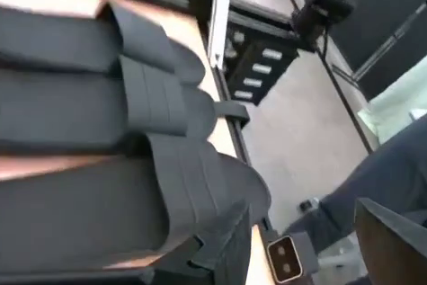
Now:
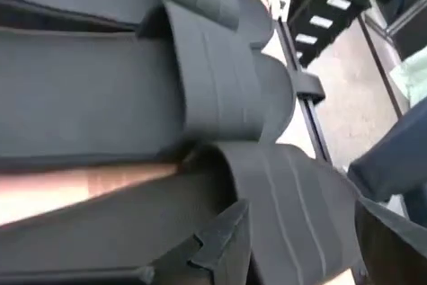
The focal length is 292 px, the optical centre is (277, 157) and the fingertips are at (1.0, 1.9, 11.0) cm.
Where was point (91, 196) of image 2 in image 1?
[56, 169]
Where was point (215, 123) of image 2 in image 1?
[147, 121]
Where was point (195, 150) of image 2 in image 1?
[134, 141]
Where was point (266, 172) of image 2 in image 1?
[181, 156]
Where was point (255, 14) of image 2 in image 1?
[192, 63]
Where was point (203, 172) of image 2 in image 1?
[144, 157]
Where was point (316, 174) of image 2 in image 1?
[222, 164]
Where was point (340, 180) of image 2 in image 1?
[249, 172]
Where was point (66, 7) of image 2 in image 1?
[55, 60]
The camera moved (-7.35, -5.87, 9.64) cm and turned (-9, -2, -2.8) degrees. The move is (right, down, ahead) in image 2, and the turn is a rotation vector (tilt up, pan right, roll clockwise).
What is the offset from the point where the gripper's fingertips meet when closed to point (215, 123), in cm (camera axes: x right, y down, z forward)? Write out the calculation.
Match in image 1: (147, 121)
Lens distortion: small
With the camera's turn undone = (147, 121) rotated by (9, 2, 2.8) degrees = (158, 68)
Disparity in x = 158 - 215 = -57 px
Pixels from centre = 158 - 277 = -119 px
Depth = (focal length * move right - pixels from centre * move ahead) / disparity = (292 * (-7.35) - (-119) * 9.64) / (-57) = (-2146.2 - (-1147.16)) / (-57) = -999.04 / (-57) = 17.5 cm
Right of the camera = (x - centre x) * depth / focal length = (215 - 277) * 17.5 / 292 = -3.7 cm
Down from the camera = (y - centre y) * depth / focal length = (123 - 157) * 17.5 / 292 = -2.0 cm
Offset = (right, down, depth) - fingertips = (-3.7, -2.0, 17.5) - (1.0, 1.9, 11.0) = (-4.7, -3.9, 6.5) cm
Between the fingers? no
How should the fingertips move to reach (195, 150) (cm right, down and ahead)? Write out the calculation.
Match in image 1: (134, 141)
Lens distortion: small
With the camera's turn undone = (134, 141) rotated by (9, 2, 2.8) degrees = (145, 88)
Disparity in y = 88 - 150 = -62 px
Pixels from centre = 88 - 157 = -69 px
Depth = (focal length * move down - pixels from centre * move ahead) / disparity = (292 * (-5.87) - (-69) * 9.64) / (-62) = (-1714.04 - (-665.16)) / (-62) = -1048.88 / (-62) = 16.9 cm
Right of the camera = (x - centre x) * depth / focal length = (195 - 277) * 16.9 / 292 = -4.7 cm
Down from the camera = (y - centre y) * depth / focal length = (150 - 157) * 16.9 / 292 = -0.4 cm
Offset = (right, down, depth) - fingertips = (-4.7, -0.4, 16.9) - (1.0, 1.9, 11.0) = (-5.7, -2.3, 5.9) cm
Between the fingers? no
